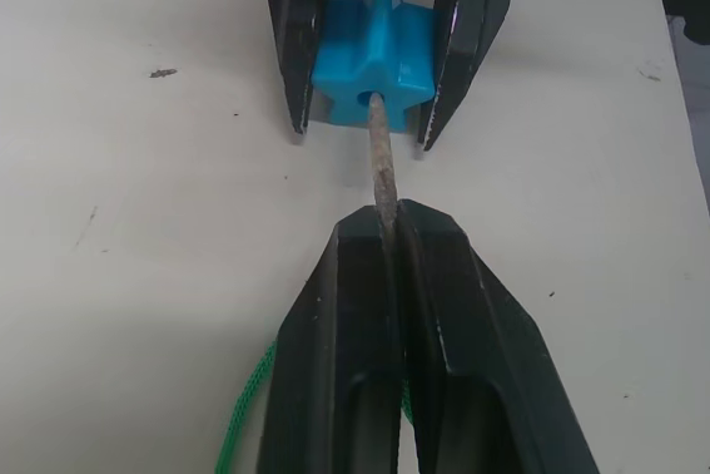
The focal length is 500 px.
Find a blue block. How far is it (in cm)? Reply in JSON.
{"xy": [376, 47], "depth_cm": 12.0}
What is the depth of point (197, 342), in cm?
10.9
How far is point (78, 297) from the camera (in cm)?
11.2
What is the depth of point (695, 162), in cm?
15.0
